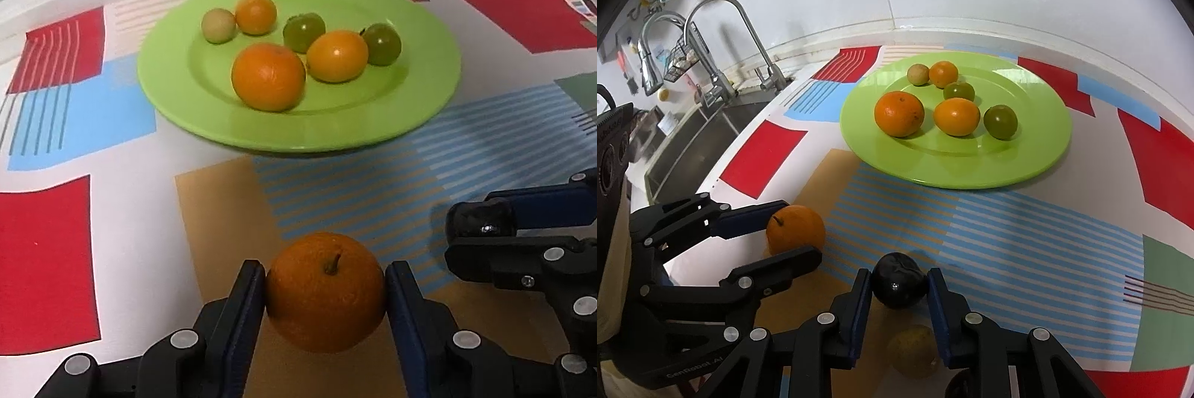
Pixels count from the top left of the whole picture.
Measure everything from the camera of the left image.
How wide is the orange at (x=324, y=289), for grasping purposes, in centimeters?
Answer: Around 3.6 centimetres
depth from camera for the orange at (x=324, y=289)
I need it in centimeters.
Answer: Around 10.2 centimetres
